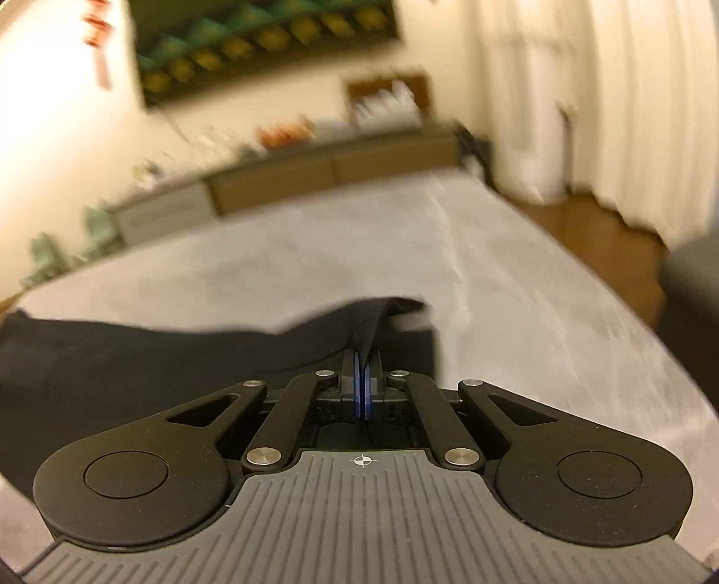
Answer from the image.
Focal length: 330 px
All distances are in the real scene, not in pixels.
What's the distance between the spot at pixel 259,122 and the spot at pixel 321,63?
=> 0.47 metres
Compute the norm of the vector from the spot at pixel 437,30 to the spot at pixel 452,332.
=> 1.87 metres
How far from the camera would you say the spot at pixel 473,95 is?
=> 1.63 metres
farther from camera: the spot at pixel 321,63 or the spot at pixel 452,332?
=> The spot at pixel 321,63
